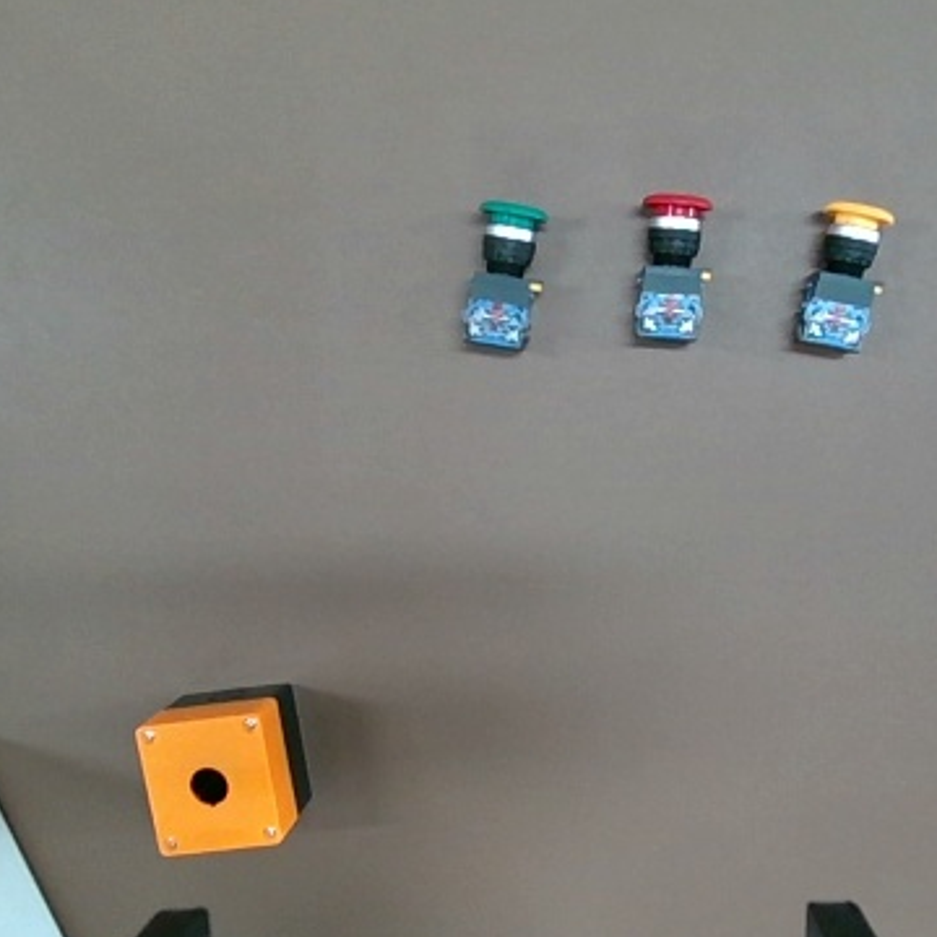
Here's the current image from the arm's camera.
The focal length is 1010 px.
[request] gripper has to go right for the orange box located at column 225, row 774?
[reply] Nope
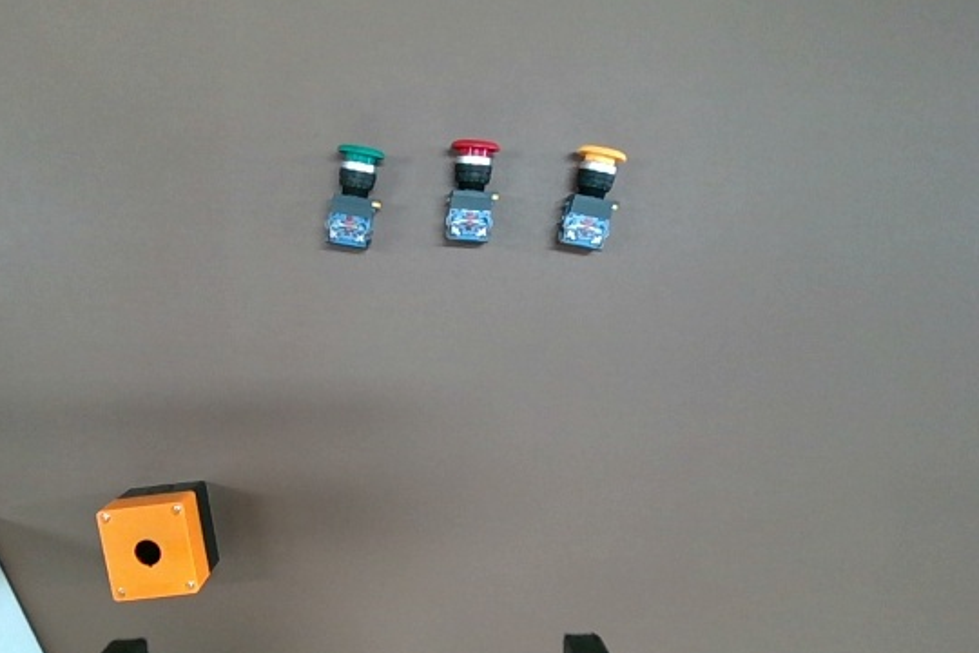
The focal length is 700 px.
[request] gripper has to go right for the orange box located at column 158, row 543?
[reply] Nope
